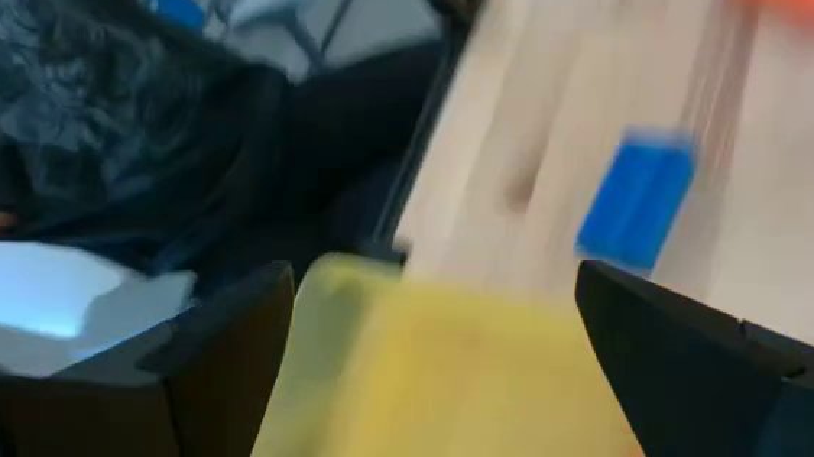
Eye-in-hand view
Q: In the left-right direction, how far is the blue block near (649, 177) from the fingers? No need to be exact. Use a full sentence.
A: Seen from the wrist camera, the blue block near (649, 177) is offset from the fingertips by 11 centimeters to the right.
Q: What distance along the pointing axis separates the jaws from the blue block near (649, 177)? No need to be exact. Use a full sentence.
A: Measured along the approach axis, the fingertips are short of the blue block near (649, 177) by 11 centimeters.
